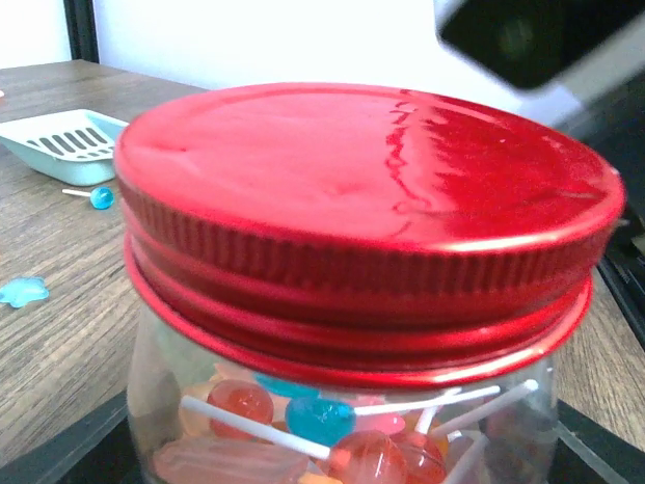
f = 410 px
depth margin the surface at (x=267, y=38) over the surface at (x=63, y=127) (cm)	28.2
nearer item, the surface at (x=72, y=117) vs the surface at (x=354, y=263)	surface at (x=354, y=263)
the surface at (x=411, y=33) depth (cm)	54.2
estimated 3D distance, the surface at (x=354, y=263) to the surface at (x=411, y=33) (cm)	58.7
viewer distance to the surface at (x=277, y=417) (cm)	5.4
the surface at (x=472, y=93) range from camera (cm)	55.5
